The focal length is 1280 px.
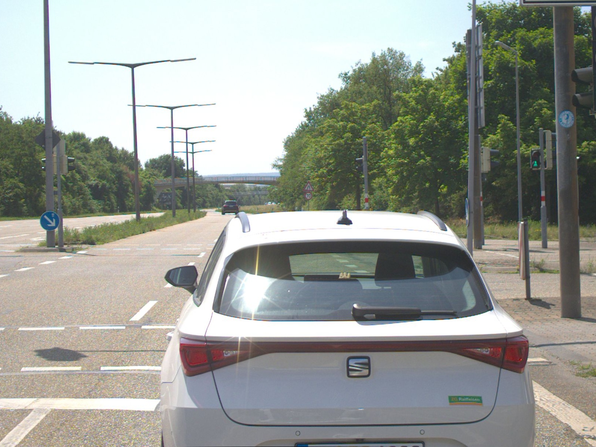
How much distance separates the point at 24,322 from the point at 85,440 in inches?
315

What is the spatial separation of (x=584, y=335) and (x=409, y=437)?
9.51 meters

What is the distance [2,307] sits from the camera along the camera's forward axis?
1793 cm

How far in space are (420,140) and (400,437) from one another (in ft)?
192

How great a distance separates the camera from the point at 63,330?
1477 centimetres

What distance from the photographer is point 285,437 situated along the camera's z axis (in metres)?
4.95

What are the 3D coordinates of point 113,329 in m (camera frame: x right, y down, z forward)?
(-2.16, 1.23, 14.90)

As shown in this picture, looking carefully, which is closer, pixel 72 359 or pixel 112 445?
pixel 112 445

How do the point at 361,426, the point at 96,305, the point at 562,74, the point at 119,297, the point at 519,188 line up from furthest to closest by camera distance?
the point at 562,74 > the point at 519,188 > the point at 119,297 > the point at 96,305 > the point at 361,426

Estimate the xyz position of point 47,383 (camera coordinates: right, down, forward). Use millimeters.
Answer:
(-2074, 1319, 10541)

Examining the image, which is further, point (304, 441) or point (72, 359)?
point (72, 359)

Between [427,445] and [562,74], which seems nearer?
[427,445]

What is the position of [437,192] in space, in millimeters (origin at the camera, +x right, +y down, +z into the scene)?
(6829, -1512, 62778)

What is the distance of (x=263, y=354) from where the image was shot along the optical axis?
197 inches

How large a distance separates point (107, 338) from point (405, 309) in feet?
29.9

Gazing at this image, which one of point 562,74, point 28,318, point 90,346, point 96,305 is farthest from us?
point 562,74

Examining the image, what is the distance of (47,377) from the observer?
1090 centimetres

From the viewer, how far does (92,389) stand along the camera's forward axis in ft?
33.6

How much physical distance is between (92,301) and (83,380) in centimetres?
828

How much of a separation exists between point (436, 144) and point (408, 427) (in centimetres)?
5952

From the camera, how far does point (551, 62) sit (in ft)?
195

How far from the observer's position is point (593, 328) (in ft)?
49.2

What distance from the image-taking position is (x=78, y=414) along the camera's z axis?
9.21 m
